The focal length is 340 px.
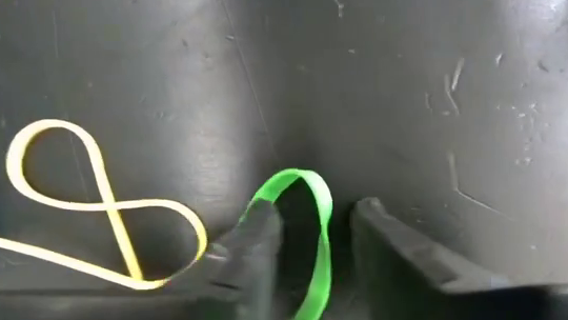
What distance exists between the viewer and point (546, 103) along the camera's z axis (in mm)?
102

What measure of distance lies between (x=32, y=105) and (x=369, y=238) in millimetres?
103

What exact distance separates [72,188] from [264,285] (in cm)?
6.4

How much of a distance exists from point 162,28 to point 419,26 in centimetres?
7.7

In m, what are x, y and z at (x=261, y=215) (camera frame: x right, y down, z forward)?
(-0.006, 0.015, 0.093)

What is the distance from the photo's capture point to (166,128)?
10.0 centimetres

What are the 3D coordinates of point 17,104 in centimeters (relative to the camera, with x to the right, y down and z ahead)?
(-7.8, -1.6, 10.0)

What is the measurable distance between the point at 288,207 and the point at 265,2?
0.202ft

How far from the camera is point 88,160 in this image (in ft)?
0.325

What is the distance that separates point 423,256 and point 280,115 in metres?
0.054

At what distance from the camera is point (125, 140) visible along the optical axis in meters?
0.100

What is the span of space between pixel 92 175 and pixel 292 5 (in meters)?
0.077

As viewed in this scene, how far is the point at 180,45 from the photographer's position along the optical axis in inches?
3.98

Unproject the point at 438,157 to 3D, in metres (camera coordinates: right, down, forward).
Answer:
(0.046, -0.001, 0.101)

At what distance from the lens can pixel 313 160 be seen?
0.100 m

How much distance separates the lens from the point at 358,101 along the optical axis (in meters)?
0.101

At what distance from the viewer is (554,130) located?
0.335ft

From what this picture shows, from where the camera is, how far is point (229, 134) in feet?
0.329
